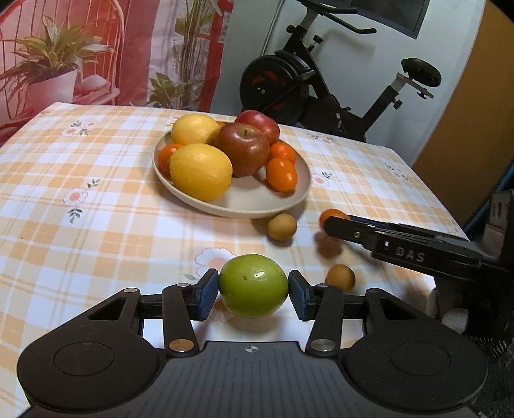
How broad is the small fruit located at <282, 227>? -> I'd estimate 2.9cm.
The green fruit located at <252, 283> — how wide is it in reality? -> 4.2cm, roughly.
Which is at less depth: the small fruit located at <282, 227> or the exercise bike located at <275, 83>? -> I'd say the small fruit.
